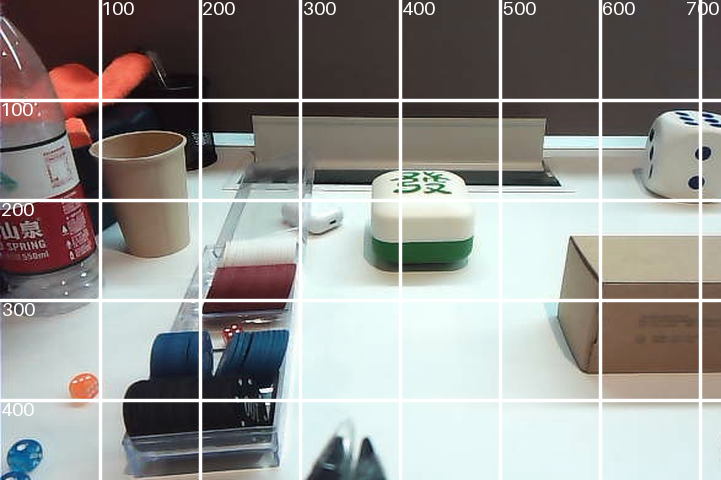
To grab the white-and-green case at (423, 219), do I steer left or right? Right
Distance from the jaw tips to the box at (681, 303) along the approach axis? Approximately 21.3 cm
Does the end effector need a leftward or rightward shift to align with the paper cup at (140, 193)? Left
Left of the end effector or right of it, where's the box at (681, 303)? Right
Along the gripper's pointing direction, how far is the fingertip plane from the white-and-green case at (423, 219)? Approximately 33.4 cm
